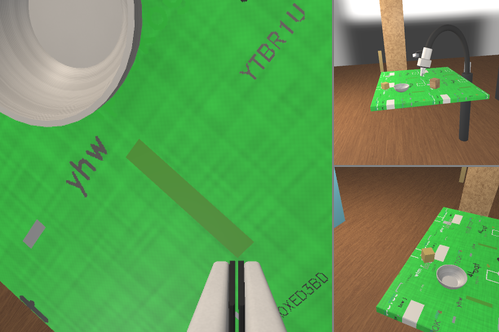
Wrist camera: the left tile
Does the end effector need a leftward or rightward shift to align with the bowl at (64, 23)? left
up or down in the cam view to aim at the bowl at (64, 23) up
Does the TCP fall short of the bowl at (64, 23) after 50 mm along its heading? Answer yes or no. Yes
